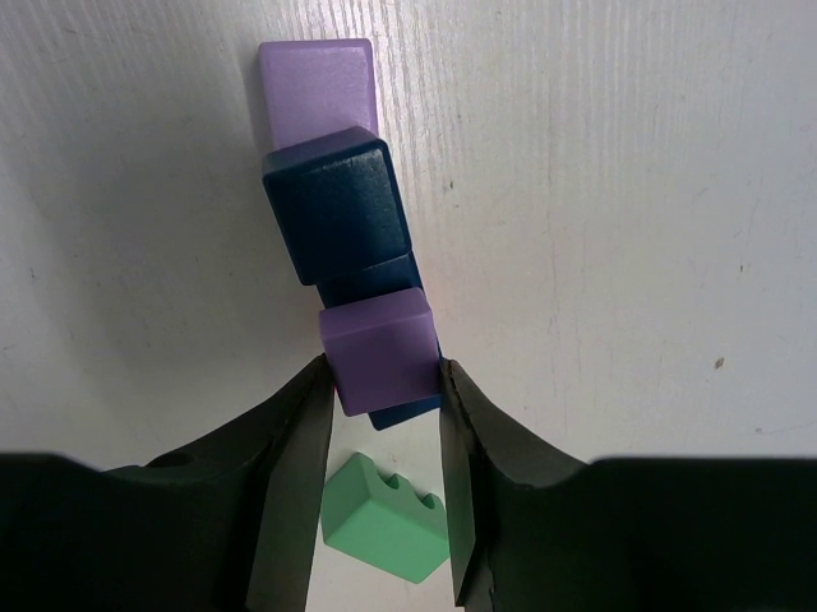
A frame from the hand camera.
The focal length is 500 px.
Question: If pixels are streamed from the bottom row upward, does the purple block at column 378, row 338 arrive after the green block at column 375, row 519?
Answer: yes

Question: Stretching a string straight from the camera to each, which of the green block at column 375, row 519 or the purple block at column 378, row 338 needs more string?
Answer: the green block

